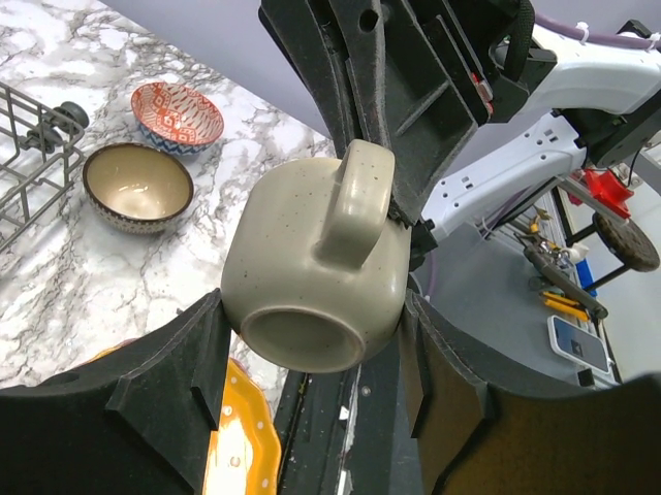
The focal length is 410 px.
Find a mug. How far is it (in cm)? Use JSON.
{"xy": [315, 272], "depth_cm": 11.1}
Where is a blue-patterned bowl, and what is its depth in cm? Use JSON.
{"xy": [180, 123], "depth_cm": 58.4}
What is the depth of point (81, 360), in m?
0.38
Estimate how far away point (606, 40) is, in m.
0.35
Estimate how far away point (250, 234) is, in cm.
12.3
